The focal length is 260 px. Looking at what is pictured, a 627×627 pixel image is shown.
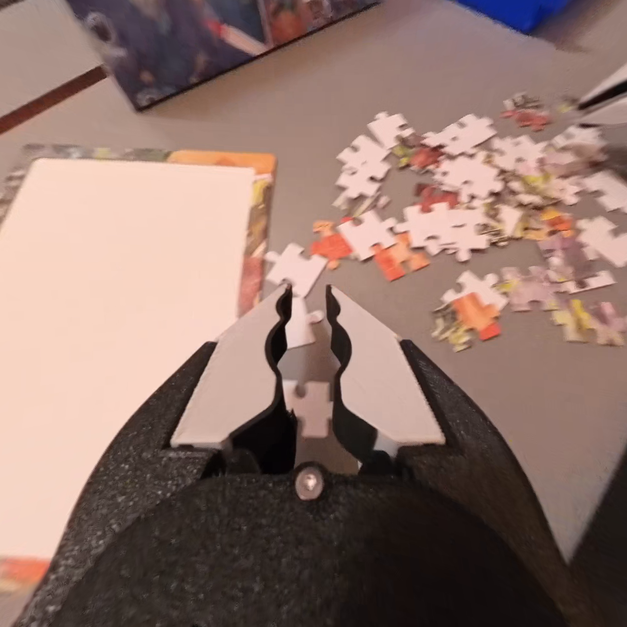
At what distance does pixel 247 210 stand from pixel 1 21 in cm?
37.2

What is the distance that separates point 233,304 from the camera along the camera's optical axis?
7.14 inches

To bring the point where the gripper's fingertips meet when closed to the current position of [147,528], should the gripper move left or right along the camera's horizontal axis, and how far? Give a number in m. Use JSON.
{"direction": "left", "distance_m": 0.029}

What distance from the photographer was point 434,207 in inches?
8.10

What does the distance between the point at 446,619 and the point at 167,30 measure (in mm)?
358

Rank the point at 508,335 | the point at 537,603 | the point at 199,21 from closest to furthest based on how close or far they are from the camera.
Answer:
the point at 537,603 → the point at 508,335 → the point at 199,21

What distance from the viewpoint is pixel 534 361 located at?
0.170m

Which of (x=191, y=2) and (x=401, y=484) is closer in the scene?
(x=401, y=484)

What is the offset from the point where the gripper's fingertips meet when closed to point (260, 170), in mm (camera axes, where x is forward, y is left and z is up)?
(67, 44, 105)

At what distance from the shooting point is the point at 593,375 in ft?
0.547

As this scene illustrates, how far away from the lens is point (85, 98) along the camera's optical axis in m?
0.246

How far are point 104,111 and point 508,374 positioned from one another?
0.394 m

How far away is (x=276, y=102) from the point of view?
0.808 ft

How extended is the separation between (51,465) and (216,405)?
6.24 inches

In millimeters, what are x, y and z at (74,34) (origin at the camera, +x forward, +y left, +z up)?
(276, 250, 293)

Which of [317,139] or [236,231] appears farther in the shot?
[317,139]

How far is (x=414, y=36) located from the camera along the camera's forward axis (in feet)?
0.920

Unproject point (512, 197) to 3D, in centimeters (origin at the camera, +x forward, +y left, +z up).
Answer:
(21.1, -15.9, 9.3)

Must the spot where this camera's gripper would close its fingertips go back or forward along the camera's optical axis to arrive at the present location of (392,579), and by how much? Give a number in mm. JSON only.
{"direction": "back", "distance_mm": 112}

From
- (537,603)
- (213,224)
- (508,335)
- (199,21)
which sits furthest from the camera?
(199,21)

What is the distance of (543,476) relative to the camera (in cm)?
14.9

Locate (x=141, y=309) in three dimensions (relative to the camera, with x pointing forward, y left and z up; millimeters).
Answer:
(180, 118, 3)

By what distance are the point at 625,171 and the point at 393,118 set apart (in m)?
0.199

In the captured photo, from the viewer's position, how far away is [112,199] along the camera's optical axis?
0.686 feet

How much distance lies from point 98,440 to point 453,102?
0.387 metres

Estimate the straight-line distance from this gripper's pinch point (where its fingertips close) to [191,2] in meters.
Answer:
0.267

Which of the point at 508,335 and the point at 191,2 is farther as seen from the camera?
the point at 191,2
